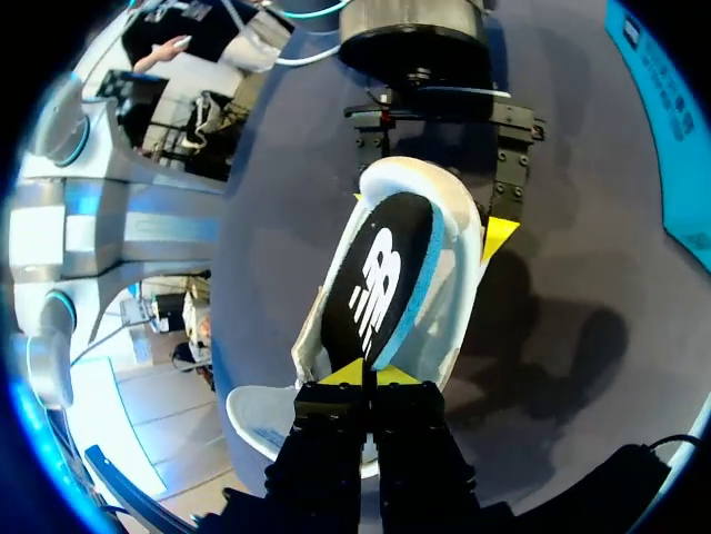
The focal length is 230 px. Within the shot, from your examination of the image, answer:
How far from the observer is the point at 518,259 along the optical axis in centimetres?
16.4

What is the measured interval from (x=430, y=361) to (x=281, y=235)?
244mm

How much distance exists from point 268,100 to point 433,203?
421 millimetres

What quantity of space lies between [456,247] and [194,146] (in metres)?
2.226

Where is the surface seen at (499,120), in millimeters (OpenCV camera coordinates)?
(70, -84, 94)

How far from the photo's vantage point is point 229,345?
1.217ft

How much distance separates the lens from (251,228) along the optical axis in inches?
12.54

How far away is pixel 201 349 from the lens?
1.829 m

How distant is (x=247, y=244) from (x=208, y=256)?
48.4 centimetres

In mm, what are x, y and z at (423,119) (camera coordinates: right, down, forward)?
(36, -105, 131)

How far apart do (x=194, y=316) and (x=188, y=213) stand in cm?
168.5

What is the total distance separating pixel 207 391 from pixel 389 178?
2882 mm

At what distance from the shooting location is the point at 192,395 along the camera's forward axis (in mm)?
1691

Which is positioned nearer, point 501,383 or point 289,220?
point 501,383

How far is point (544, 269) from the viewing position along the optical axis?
0.153 meters

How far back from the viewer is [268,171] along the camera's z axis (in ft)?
0.983

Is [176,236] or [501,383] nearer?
[501,383]

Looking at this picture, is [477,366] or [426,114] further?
[477,366]

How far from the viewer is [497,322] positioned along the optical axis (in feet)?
0.569

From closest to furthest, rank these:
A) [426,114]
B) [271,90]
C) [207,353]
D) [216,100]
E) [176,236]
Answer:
1. [426,114]
2. [271,90]
3. [176,236]
4. [216,100]
5. [207,353]

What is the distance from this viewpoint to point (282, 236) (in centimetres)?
28.4

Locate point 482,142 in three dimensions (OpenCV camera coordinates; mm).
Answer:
(101, -118, 170)

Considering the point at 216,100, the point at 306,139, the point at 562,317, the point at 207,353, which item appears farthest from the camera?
the point at 207,353
